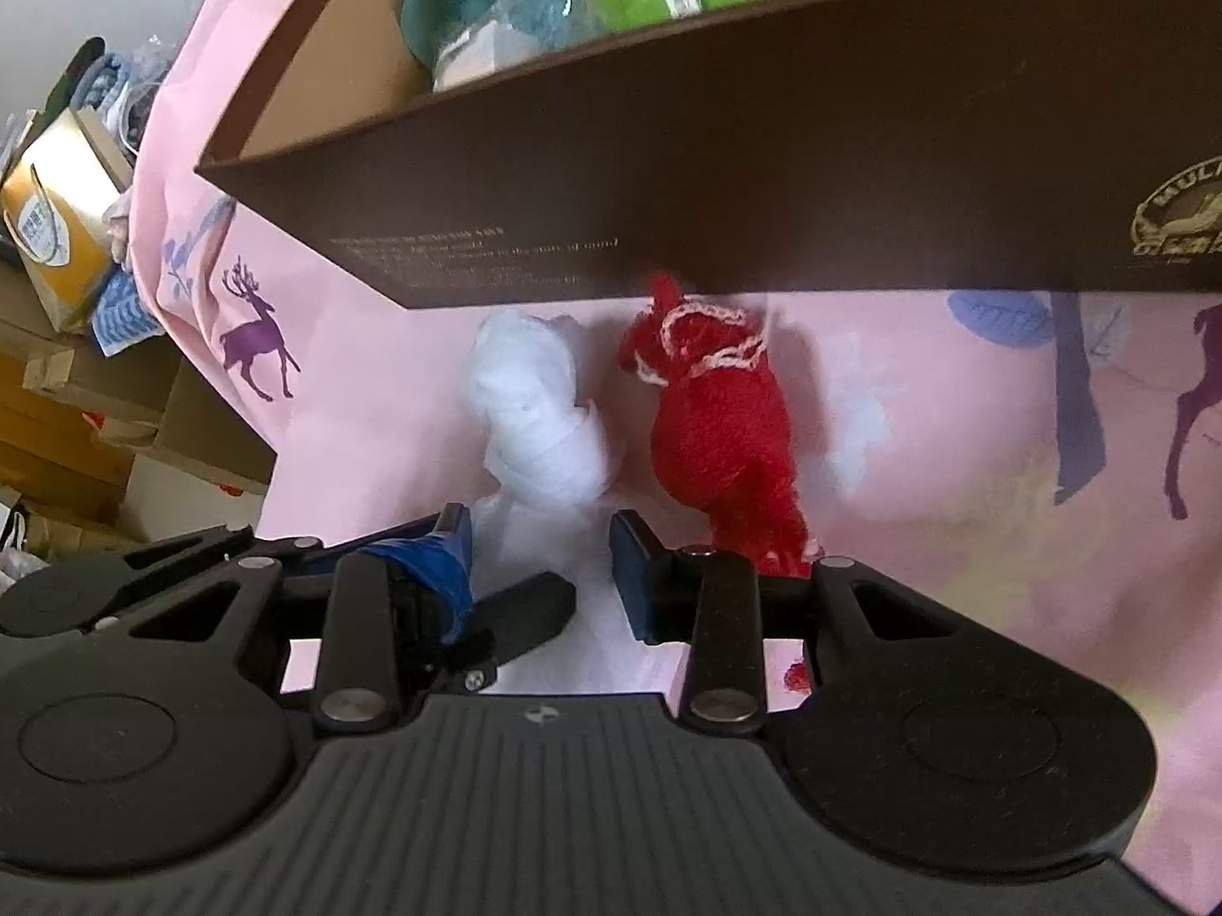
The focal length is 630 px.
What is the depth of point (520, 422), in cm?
13.7
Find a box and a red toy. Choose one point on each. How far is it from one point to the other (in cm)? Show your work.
Box: at (1003, 124), depth ~ 7.4 cm
Red toy: at (722, 425), depth ~ 13.6 cm
Difference across the image ~ 6.0 cm
Depth difference = 13.6 - 7.4 = 6.2 cm
Total distance = sqrt(difference across the image**2 + depth difference**2) = sqrt(6.0**2 + 6.2**2) = 8.6 cm
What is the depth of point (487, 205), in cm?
13.9
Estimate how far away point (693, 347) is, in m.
0.14
